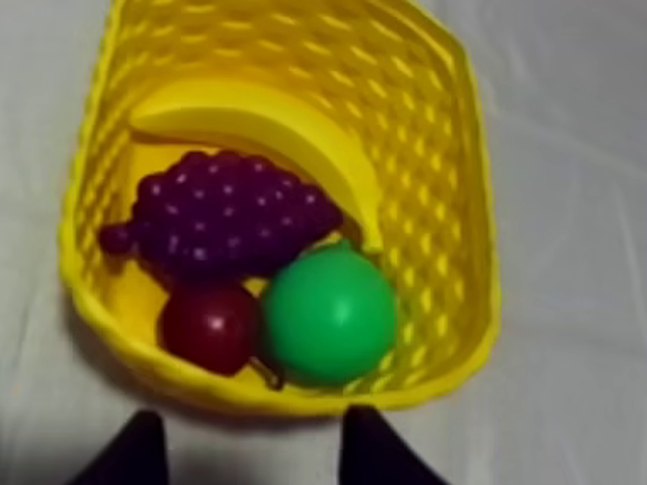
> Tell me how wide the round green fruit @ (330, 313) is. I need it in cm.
6.5
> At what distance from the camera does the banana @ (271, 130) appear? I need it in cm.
36.1
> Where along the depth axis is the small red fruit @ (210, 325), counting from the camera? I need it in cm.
29.1
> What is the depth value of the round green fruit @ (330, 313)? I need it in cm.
29.4
